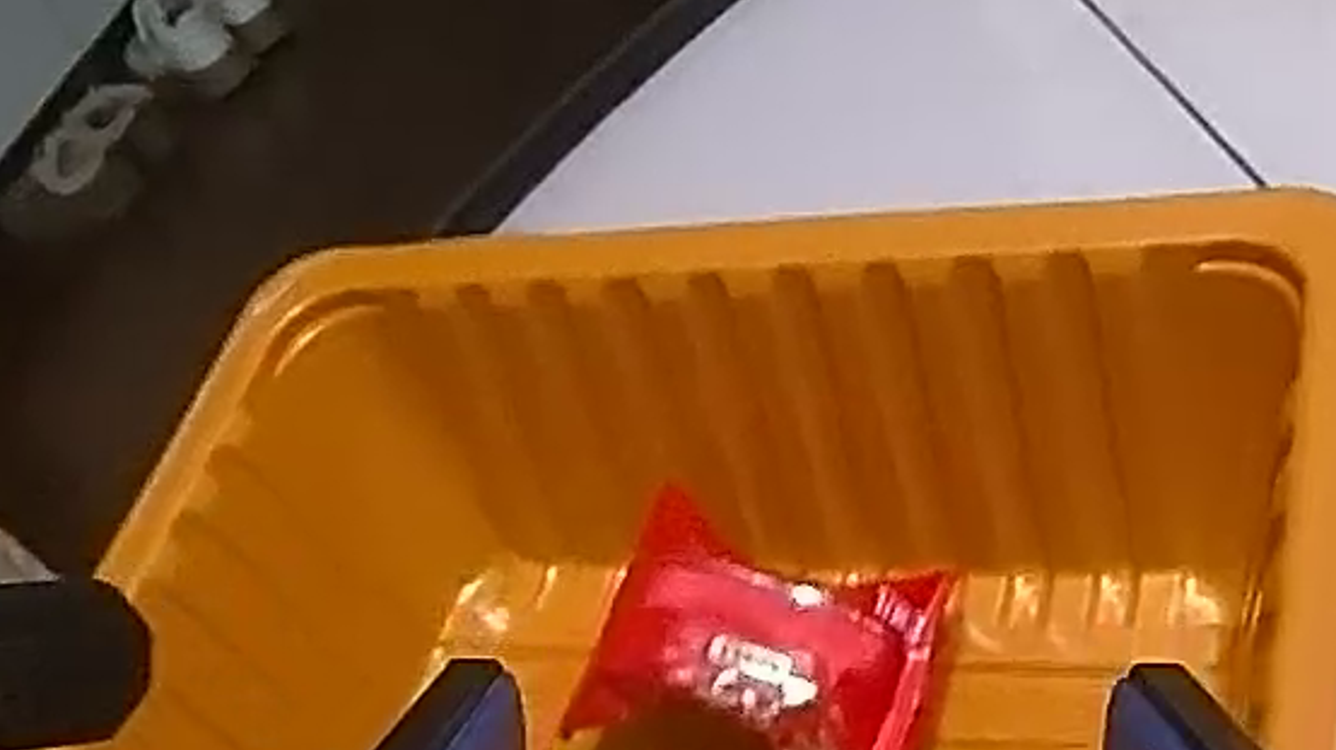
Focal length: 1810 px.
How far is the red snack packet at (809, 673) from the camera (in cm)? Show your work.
Physical span ≈ 5.8 cm
Endpoints: (612, 599), (924, 716)
Span in pixels = √((924 - 612)² + (716 - 599)²) = 333 px
Depth = focal length × physical span / span in pixels = 1810 × 5.8 / 333 = 31.5 cm
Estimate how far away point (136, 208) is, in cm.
208.8
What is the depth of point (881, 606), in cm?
31.0
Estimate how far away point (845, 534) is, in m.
0.336
